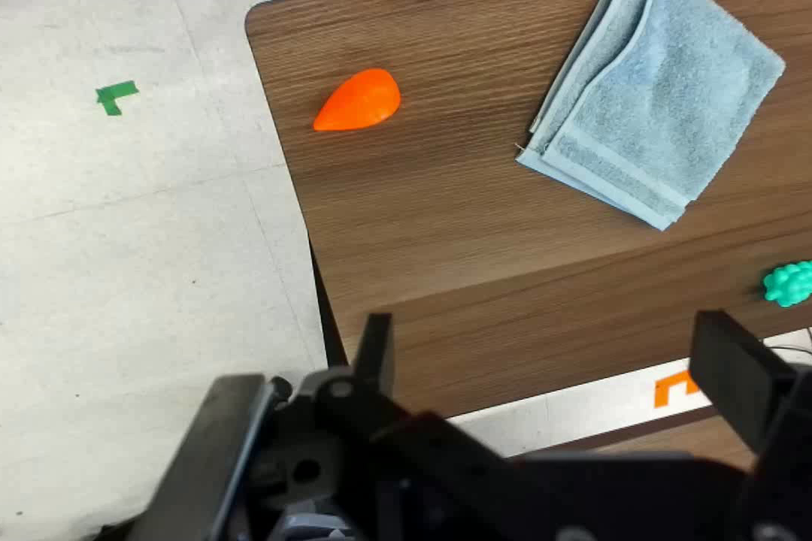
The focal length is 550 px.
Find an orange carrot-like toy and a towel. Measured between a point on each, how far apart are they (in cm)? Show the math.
Orange carrot-like toy: pixel (361, 104), depth ≈ 43.1 cm
Towel: pixel (672, 74), depth ≈ 47.2 cm
Difference across the image ≈ 26.2 cm
Depth difference = 47.2 - 43.1 = 4.1 cm
Total distance = √(difference across the image² + depth difference²) = √(26.2² + 4.1²) = 26.5 cm
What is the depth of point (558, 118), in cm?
47.3
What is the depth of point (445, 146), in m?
0.47
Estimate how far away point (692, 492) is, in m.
0.09
